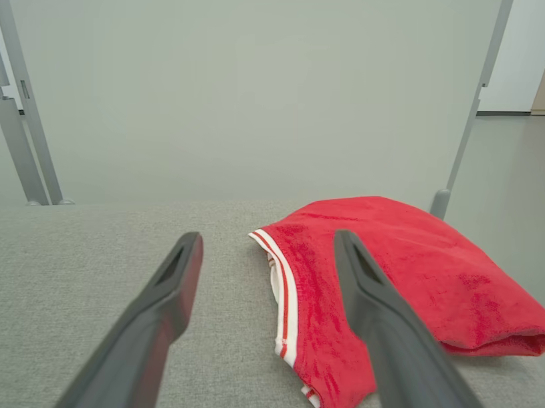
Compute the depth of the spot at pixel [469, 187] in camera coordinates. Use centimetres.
The camera is 214.8 centimetres from the spot at pixel [469, 187].
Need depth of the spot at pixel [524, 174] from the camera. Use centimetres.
Roughly 232.4 centimetres from the viewpoint.
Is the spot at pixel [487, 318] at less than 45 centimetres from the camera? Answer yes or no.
Yes
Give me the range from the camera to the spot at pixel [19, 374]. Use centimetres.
Around 21.4 centimetres.
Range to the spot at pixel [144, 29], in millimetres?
618 millimetres or so.
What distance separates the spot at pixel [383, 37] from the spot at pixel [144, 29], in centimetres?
The distance is about 47.3 centimetres.
